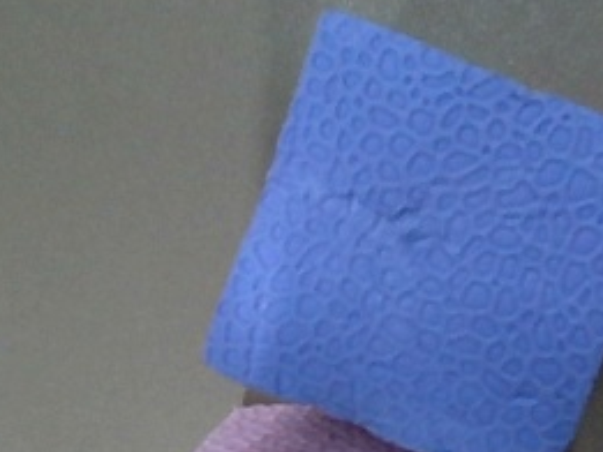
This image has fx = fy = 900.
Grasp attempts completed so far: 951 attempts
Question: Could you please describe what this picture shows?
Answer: A blue, square-looking object with a pebbled, cell-like pattern lies on a plain grey surface, with part of a purple, rough-textured object at the bottom edge.

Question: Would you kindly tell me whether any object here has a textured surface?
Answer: Yes

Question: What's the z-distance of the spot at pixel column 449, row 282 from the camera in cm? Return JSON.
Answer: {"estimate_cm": 13.4}

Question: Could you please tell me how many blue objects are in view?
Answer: One

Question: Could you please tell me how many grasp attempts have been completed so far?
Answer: 951 attempts

